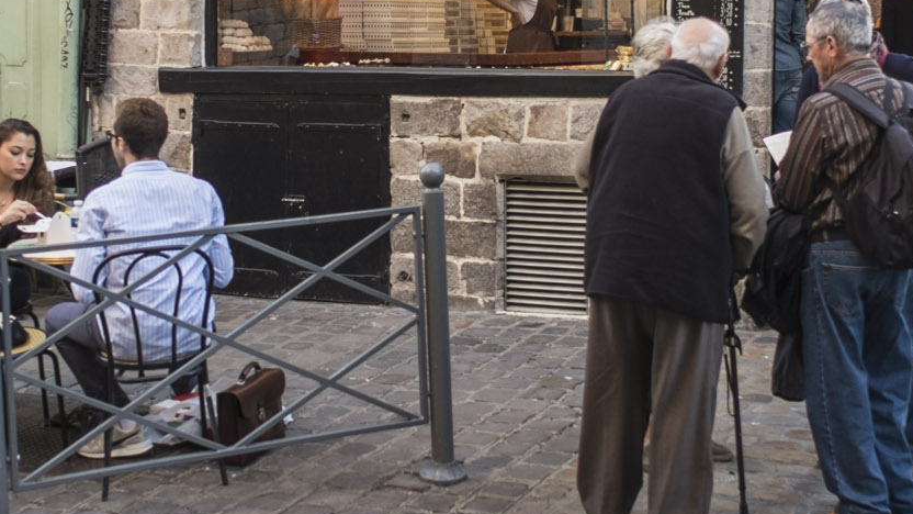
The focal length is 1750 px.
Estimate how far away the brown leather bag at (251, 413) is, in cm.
623.0
